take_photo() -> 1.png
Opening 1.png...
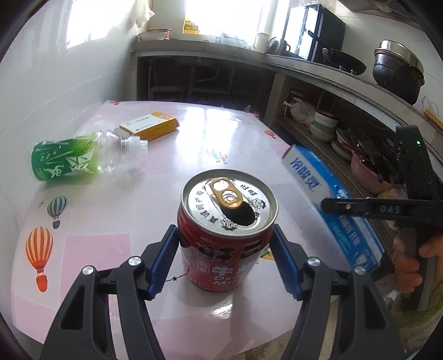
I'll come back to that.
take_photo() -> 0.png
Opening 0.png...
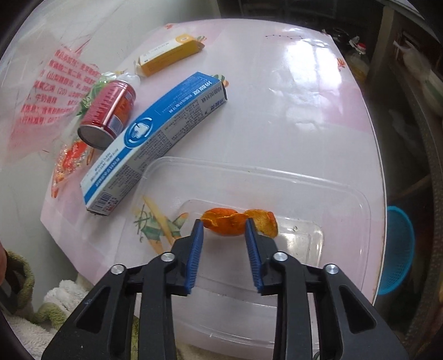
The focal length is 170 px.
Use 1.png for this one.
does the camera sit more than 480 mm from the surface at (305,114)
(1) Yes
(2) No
(1)
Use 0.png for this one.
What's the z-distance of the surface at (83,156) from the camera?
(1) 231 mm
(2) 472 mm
(1)
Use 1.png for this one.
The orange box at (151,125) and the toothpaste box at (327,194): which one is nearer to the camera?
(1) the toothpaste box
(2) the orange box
(1)
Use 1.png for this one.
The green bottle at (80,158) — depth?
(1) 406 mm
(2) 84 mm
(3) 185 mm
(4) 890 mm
(3)
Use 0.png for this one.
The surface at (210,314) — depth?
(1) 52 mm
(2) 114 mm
(2)
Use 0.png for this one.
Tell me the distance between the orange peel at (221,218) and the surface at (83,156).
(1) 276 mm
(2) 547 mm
(1)
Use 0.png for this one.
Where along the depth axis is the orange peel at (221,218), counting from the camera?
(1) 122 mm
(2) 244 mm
(1)
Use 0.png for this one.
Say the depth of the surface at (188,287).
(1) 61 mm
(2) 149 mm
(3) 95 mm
(1)
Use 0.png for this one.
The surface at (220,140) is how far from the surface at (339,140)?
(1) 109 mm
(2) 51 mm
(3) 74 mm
(1)
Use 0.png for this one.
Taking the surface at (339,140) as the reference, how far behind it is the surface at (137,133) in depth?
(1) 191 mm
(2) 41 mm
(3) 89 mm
(2)
